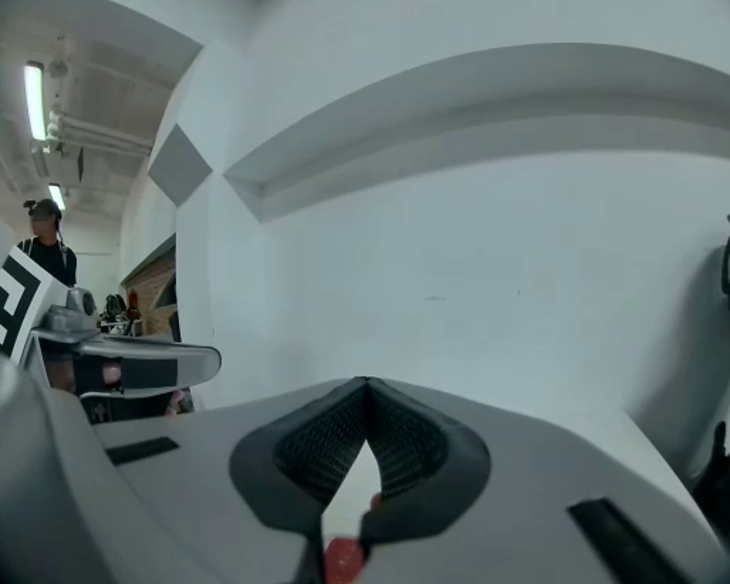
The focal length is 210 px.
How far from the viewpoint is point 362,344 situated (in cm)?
54.9

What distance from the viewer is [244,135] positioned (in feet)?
1.65

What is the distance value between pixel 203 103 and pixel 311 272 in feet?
2.34

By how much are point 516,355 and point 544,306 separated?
0.12m

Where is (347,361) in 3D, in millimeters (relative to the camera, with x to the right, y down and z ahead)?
(-49, 191, 579)

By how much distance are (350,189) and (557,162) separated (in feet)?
1.62

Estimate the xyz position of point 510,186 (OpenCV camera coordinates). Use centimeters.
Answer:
(29.9, -21.1, 35.3)

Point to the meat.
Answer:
(344,561)

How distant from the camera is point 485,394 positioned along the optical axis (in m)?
0.41

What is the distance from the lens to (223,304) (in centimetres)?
60.5

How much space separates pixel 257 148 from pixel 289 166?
13.4 cm

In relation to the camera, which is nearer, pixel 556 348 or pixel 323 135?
pixel 556 348

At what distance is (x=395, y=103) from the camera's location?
0.36m

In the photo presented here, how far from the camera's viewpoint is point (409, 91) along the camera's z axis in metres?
0.33

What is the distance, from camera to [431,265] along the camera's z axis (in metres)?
0.45

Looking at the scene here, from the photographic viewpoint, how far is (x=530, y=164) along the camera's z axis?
12.81 inches

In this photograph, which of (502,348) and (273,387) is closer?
(502,348)

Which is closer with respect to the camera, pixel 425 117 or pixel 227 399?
pixel 425 117
